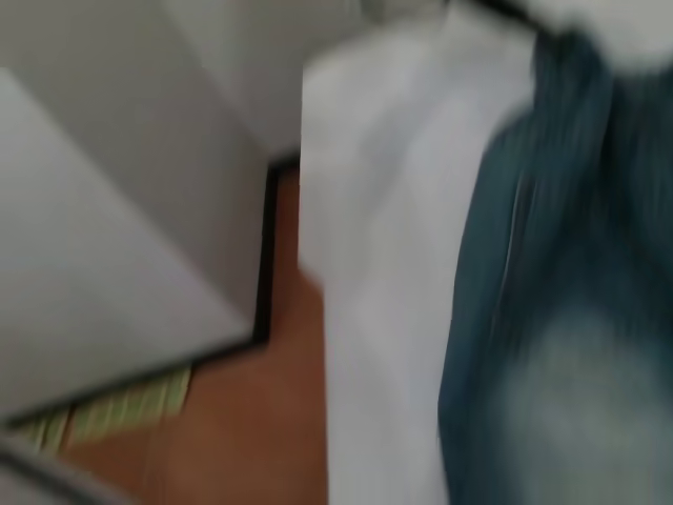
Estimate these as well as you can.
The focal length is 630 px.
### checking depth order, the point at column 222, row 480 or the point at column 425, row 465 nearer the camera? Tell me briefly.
Looks like the point at column 425, row 465.

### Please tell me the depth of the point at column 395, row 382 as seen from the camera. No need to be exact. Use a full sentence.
The camera is 0.42 metres from the point at column 395, row 382.

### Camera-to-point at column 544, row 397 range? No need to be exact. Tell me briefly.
Depth: 0.36 metres.

